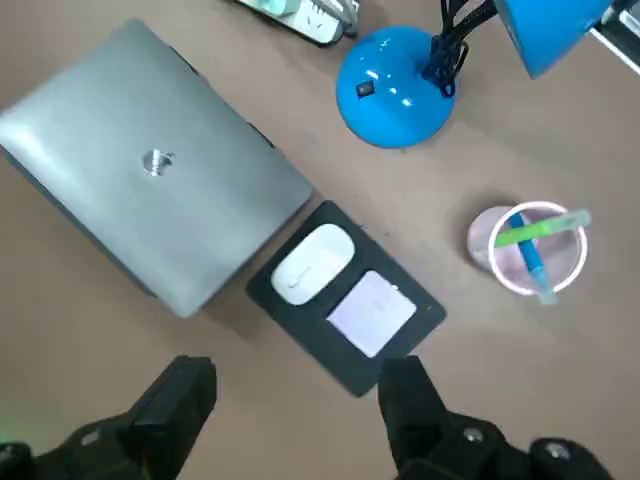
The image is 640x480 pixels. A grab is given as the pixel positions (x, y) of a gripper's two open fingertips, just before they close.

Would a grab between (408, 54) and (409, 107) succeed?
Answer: No

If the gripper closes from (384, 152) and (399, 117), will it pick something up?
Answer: No

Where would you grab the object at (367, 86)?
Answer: [[360, 115], [370, 78]]

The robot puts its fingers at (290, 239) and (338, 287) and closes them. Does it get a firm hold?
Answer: Yes

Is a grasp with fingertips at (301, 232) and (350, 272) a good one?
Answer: Yes

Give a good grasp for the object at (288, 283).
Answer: [[292, 240], [335, 286]]

